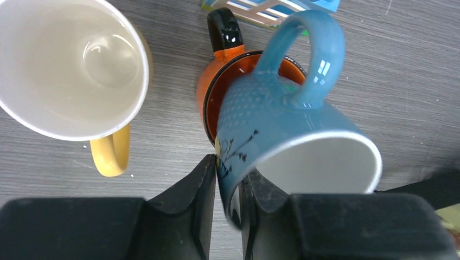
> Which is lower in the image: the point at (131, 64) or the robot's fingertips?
the robot's fingertips
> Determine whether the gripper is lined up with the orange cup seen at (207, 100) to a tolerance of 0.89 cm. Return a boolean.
false
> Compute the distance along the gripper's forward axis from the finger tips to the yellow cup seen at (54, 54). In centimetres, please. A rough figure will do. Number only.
4
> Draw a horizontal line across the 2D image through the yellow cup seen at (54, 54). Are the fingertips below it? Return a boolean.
true
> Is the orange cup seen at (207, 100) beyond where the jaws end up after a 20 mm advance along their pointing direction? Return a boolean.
true
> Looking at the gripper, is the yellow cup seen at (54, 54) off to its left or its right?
left
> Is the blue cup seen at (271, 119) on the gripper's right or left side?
right
